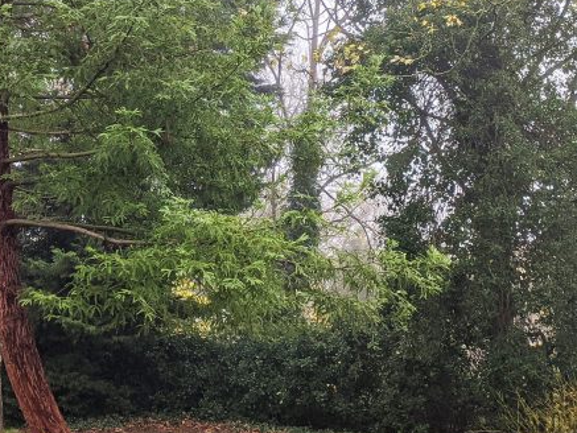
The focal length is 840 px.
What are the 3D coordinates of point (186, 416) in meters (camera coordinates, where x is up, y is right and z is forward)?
(-3.27, -1.71, 14.41)

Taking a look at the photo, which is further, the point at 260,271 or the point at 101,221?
the point at 101,221

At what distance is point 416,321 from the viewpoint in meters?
12.3

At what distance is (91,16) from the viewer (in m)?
5.57

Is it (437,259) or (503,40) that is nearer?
(437,259)

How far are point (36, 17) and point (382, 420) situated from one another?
28.3 feet

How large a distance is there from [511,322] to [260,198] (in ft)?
20.7

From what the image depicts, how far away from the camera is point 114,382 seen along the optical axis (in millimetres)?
14204

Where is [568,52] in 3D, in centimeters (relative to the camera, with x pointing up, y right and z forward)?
(254, 428, 1299)

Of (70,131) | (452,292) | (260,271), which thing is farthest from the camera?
(452,292)

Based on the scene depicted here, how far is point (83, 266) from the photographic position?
559 cm

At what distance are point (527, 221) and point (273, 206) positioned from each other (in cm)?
447

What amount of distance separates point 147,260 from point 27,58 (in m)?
1.66

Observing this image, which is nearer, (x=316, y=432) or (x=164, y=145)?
(x=164, y=145)

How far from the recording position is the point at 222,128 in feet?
19.4

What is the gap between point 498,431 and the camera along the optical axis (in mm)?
11899

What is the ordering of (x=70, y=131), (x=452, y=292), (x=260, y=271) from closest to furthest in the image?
(x=260, y=271) < (x=70, y=131) < (x=452, y=292)

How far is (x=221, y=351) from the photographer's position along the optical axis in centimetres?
1482

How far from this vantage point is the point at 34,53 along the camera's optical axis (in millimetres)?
5733

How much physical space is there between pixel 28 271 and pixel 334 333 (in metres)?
4.94

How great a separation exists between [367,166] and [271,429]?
4.95 metres

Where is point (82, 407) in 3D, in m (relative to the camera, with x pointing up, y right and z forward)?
(-3.02, -3.31, 13.79)

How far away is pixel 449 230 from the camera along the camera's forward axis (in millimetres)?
12307
